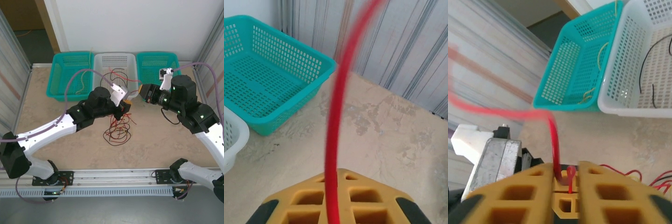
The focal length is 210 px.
**In this picture, how far from the camera is the white basket @ [660, 110]? Measure in inches. Digits only.**
14.3

**gripper has to go left to reach the white basket @ [660, 110]? (yes/no)**
no

